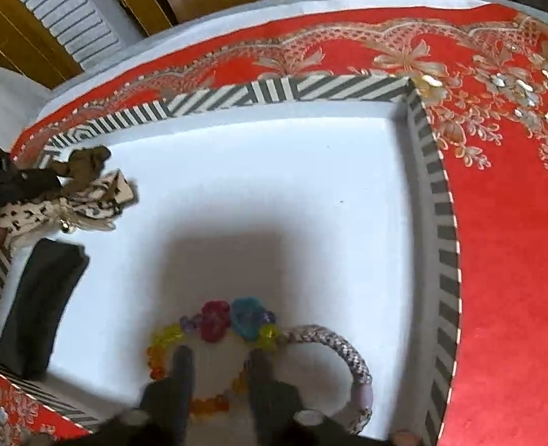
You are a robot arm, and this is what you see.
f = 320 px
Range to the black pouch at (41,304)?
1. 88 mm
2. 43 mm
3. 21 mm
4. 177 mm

4

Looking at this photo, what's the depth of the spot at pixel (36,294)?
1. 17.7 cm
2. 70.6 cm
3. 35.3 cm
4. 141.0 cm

1

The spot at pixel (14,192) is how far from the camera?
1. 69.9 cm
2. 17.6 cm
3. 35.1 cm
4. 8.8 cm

2

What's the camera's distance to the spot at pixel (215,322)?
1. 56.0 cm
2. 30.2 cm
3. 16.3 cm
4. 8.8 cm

3

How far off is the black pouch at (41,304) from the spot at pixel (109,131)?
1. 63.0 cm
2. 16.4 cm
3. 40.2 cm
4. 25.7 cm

2

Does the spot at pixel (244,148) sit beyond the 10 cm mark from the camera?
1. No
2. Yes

2

